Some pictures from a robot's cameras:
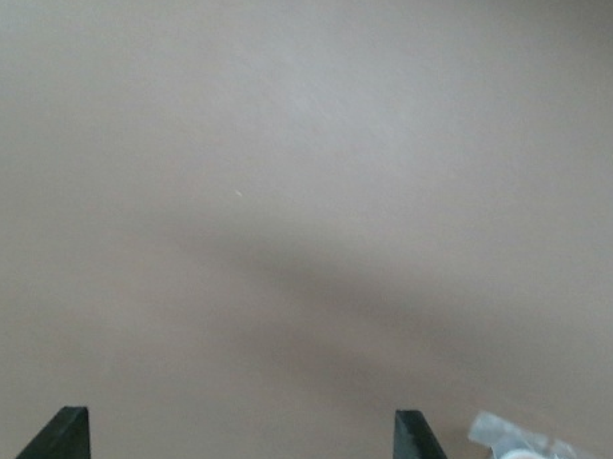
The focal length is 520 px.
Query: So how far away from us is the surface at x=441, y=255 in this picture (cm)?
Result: 47.6 centimetres
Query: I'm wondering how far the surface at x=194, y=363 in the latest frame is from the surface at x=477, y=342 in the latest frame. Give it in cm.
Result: 27.0 centimetres
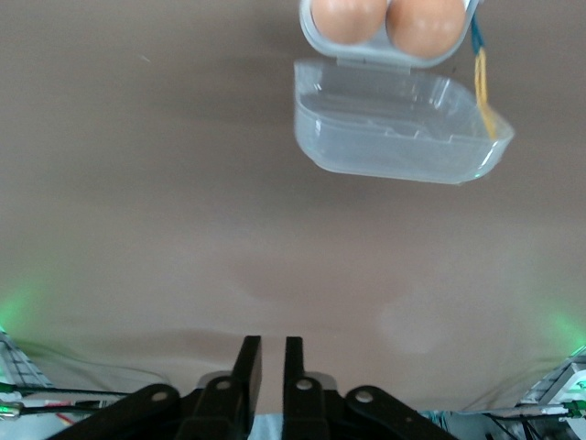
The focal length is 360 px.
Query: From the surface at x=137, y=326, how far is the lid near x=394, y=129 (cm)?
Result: 46.2 centimetres
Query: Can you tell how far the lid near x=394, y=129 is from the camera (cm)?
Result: 15.5 centimetres
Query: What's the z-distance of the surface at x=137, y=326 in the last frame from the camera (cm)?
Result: 48.8 centimetres
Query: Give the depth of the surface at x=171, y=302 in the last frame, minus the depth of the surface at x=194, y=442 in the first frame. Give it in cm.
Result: -6.9 centimetres
